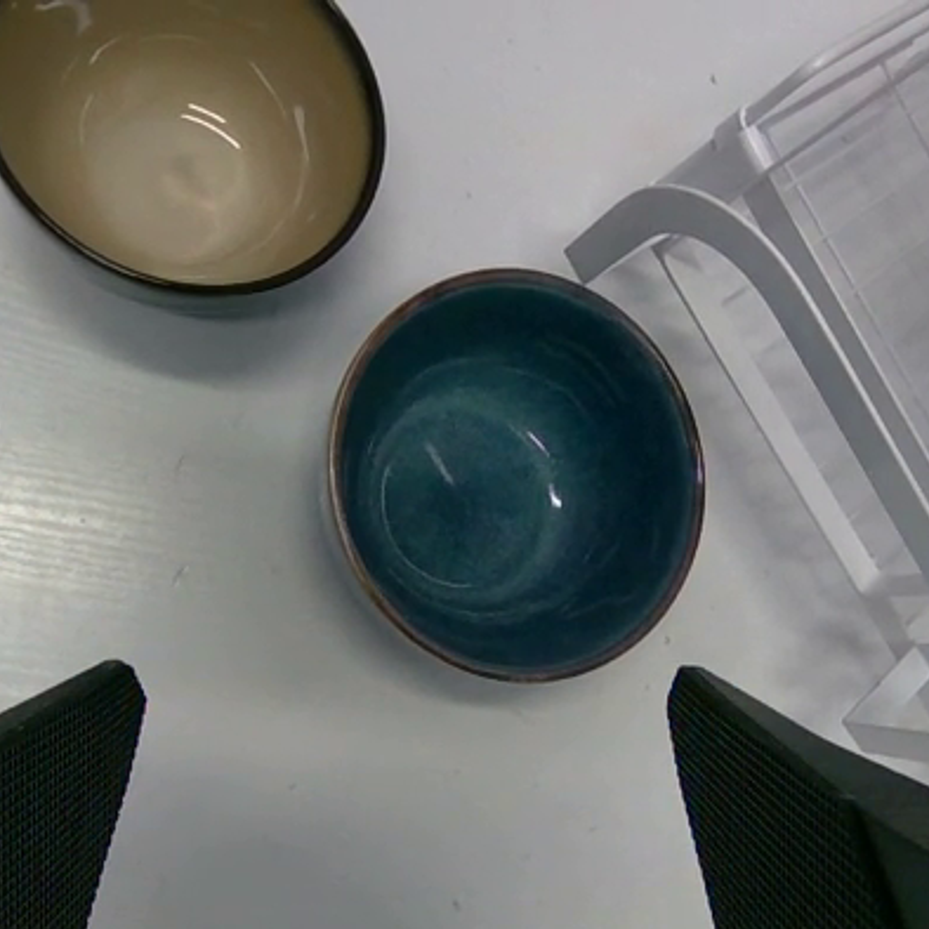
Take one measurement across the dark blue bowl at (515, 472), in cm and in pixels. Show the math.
Real span ~ 13.8 cm
Edge pixels: (515, 269), (515, 680)
Apparent span = 680 - 269 = 411 px
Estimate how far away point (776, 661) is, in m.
0.421
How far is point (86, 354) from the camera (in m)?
0.323
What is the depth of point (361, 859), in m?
0.344
